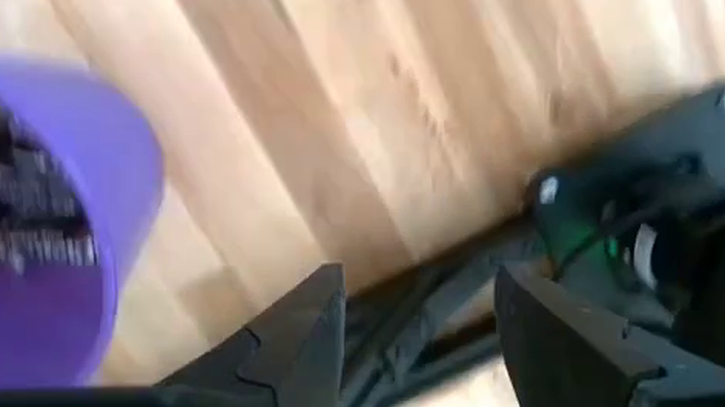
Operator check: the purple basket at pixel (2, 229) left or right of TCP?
left
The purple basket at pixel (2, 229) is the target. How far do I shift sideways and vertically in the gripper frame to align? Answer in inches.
left 7.4 inches, then down 1.6 inches
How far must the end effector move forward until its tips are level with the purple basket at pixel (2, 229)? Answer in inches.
4.6 inches
